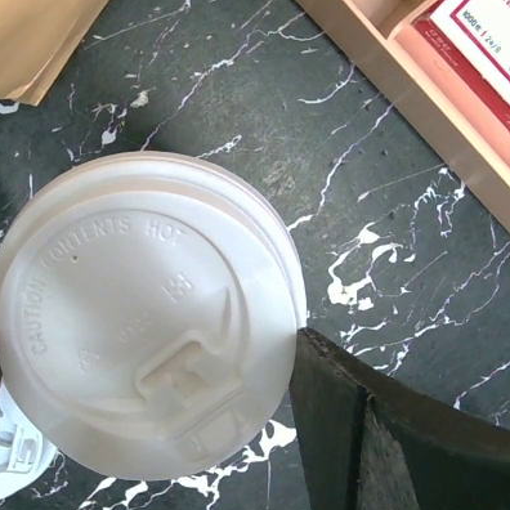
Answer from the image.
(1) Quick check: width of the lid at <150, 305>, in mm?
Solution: 80
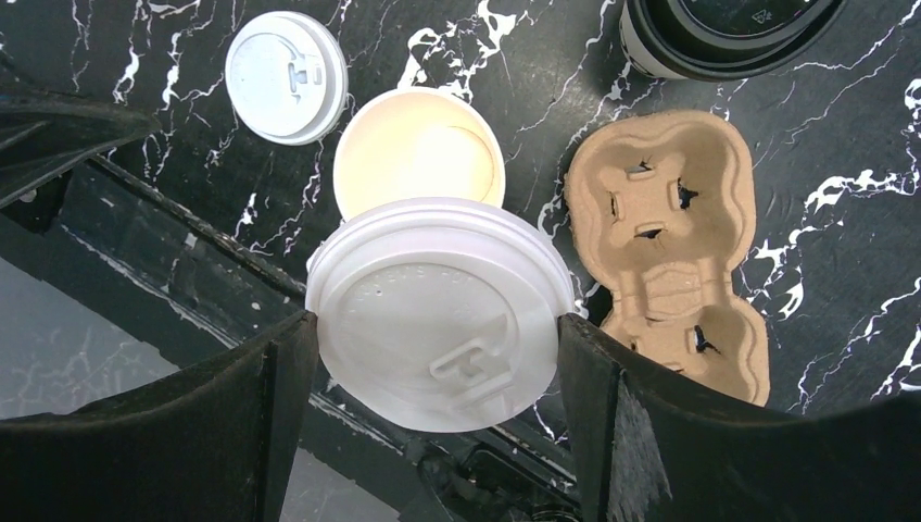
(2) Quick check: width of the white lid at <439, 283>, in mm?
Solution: 74
